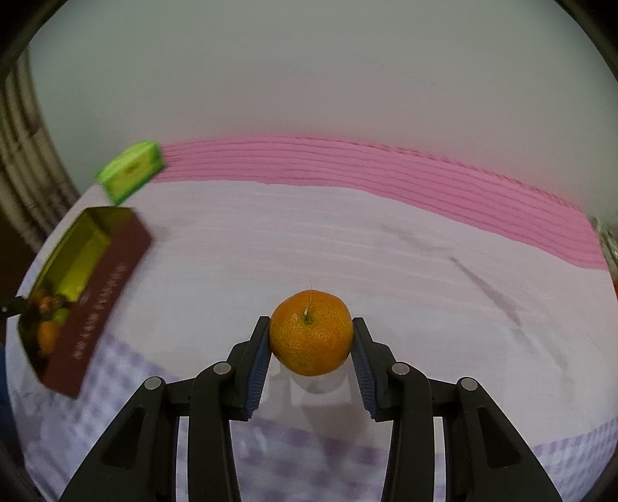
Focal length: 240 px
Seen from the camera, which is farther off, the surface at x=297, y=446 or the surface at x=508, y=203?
The surface at x=508, y=203 is the farther one.
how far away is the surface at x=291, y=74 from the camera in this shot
Roughly 28.9 centimeters from the viewpoint.
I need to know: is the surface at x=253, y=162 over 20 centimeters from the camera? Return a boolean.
True
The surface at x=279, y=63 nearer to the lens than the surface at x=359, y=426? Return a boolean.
False
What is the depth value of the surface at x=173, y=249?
About 24.3 centimeters from the camera.
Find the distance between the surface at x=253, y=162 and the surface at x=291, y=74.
The distance is about 15.9 centimeters.
